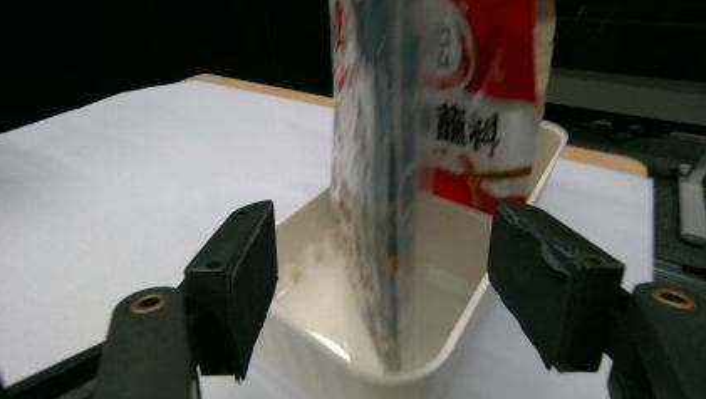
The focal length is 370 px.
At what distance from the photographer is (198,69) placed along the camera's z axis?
1541mm

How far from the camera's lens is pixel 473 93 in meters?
0.207

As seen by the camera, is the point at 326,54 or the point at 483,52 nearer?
the point at 483,52

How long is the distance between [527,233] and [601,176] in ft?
1.200

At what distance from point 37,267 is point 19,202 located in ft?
0.427

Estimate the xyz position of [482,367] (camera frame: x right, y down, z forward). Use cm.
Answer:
(7.8, 10.2, 21.9)

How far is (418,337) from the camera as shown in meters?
0.231

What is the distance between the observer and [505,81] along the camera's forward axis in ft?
0.617

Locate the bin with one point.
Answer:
[379,388]

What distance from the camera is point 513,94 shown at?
0.188m

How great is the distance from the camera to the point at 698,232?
119.7 centimetres

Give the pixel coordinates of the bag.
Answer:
(416,141)

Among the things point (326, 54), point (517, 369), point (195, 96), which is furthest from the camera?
point (326, 54)

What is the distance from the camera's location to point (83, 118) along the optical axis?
552 millimetres

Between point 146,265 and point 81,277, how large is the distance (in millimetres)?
51

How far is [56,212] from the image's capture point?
36.3 centimetres

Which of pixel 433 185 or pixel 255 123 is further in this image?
pixel 255 123

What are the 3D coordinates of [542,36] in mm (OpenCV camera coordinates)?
(124, -107, 237)

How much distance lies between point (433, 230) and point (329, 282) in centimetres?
8.5
